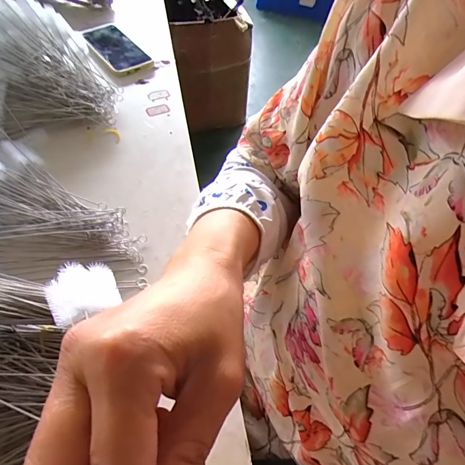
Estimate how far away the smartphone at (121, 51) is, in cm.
65.4
